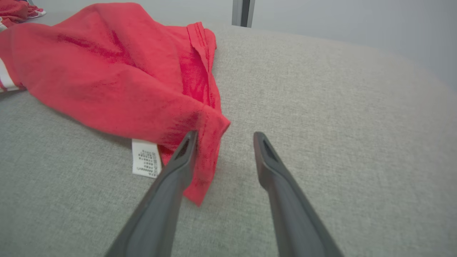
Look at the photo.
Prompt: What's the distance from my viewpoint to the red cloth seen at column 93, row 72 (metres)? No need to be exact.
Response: 0.17 m or so.

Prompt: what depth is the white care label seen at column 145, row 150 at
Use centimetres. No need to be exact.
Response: It's 14 cm away.

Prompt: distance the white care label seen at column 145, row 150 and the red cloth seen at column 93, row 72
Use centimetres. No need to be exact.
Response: 11 cm or so.

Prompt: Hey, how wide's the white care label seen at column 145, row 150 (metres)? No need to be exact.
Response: I'd say 0.02 m.

